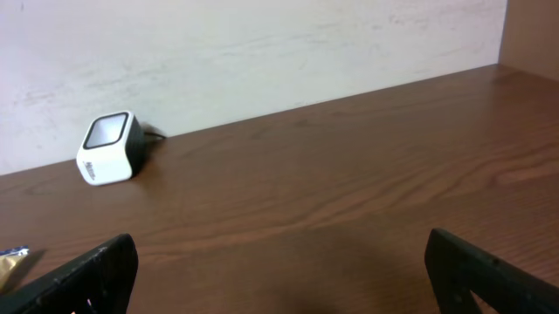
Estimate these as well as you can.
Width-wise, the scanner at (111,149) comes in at 0.116 m.
